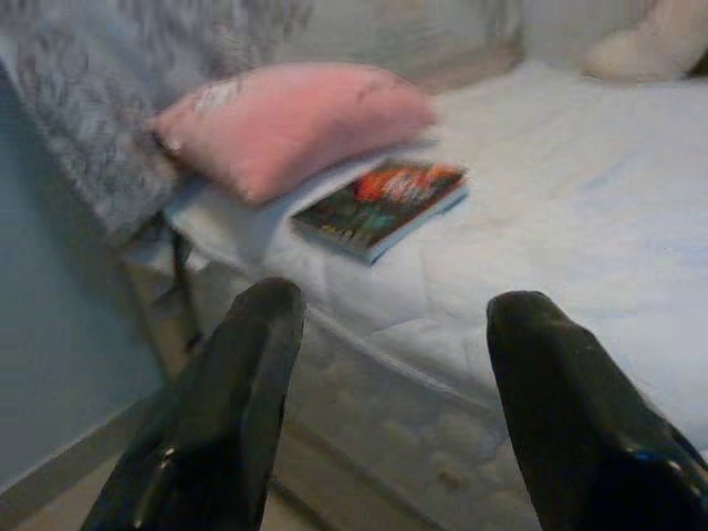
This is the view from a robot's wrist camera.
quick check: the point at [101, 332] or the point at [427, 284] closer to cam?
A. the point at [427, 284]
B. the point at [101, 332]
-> A.
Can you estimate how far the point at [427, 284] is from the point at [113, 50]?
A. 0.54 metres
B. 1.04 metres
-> A.
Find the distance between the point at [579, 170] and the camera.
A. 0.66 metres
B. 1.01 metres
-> A.
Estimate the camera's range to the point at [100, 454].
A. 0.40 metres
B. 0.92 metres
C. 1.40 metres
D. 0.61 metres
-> B.
